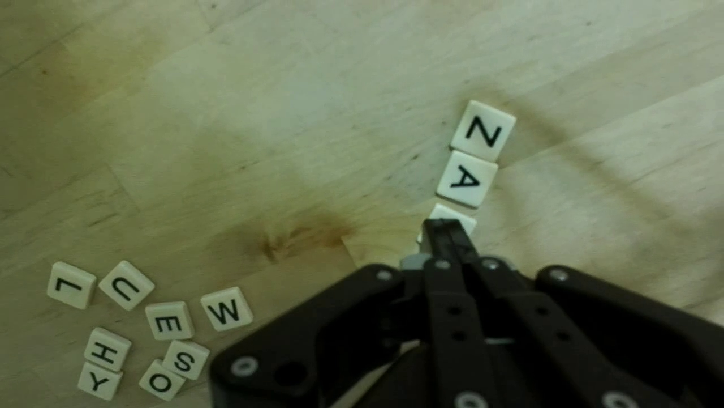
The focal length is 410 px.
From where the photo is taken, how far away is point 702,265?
6.81 inches

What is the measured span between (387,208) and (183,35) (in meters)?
0.102

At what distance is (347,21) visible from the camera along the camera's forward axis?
5.85 inches

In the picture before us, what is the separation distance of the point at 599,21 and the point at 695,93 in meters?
0.045

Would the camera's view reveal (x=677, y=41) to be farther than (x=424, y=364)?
Yes

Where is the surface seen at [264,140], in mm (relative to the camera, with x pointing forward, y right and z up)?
(166, -40, 26)

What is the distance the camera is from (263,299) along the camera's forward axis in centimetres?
19.2

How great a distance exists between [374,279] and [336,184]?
62mm

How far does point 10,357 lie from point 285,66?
209mm

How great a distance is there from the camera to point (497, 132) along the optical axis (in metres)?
0.157

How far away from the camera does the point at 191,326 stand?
0.198 metres

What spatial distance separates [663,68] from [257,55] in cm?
14.6

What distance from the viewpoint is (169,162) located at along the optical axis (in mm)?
171

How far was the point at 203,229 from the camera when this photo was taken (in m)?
0.181

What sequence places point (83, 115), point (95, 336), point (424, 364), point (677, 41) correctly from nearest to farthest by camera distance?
point (424, 364) < point (677, 41) < point (83, 115) < point (95, 336)

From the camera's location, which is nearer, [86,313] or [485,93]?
[485,93]

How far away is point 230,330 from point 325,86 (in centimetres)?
12.4

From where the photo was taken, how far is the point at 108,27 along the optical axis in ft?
0.505

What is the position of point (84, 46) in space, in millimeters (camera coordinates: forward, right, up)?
(157, -106, 60)

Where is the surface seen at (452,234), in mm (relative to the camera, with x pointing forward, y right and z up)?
(152, 32, -10)

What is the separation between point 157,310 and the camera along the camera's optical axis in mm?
193

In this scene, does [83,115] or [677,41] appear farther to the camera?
[83,115]

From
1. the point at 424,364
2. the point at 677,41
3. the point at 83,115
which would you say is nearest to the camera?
the point at 424,364
